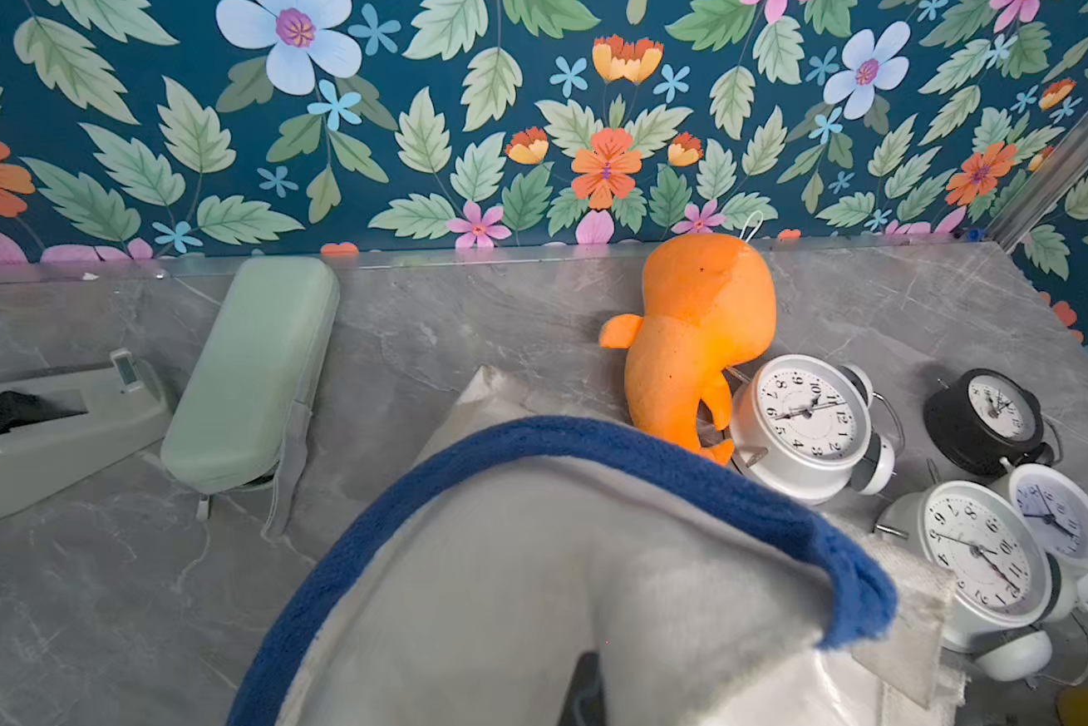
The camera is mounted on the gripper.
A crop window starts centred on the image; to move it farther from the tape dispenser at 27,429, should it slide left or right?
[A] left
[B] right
B
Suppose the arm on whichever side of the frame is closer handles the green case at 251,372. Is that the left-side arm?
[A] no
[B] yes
B
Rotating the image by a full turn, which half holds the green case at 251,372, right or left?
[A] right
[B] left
B
